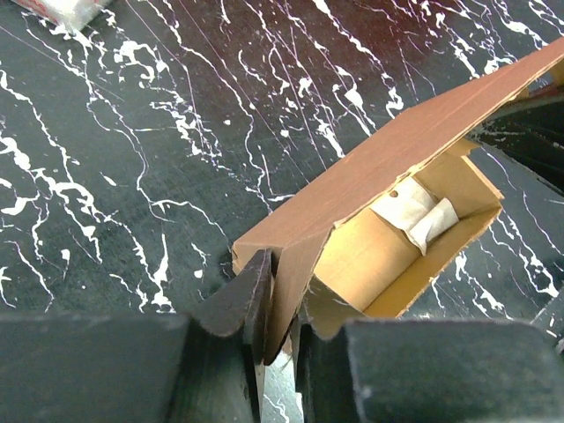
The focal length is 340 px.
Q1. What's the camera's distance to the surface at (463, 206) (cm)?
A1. 27.7 cm

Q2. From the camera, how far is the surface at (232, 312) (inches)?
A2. 3.2 in

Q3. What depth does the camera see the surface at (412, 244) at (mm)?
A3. 280 mm

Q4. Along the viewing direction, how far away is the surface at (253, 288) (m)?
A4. 0.099 m

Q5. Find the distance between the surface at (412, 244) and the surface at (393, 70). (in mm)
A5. 177 mm

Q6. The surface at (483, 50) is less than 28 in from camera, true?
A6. yes

